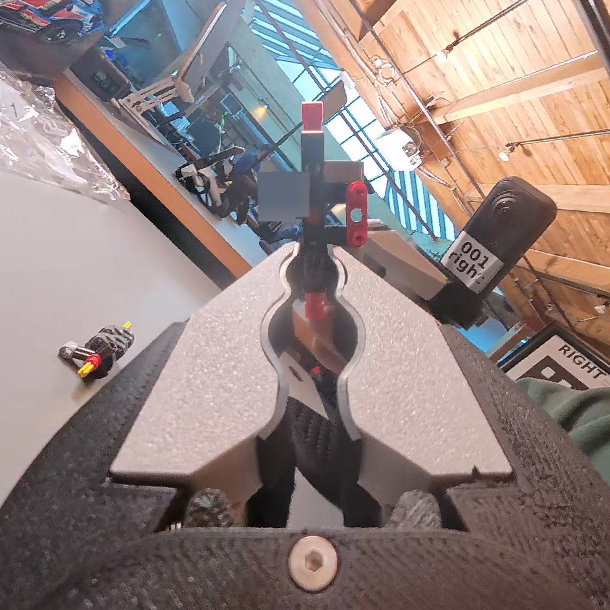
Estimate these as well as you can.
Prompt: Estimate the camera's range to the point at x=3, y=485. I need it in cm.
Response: 15.9 cm.

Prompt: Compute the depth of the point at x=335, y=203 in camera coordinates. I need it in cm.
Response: 14.6 cm.

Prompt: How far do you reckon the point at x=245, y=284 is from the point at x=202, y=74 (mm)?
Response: 1299 mm.

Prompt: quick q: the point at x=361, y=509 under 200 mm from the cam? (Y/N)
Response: N.

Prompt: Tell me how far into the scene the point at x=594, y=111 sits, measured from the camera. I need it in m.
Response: 3.178 m.

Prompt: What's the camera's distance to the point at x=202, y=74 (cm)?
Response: 117.7 cm.

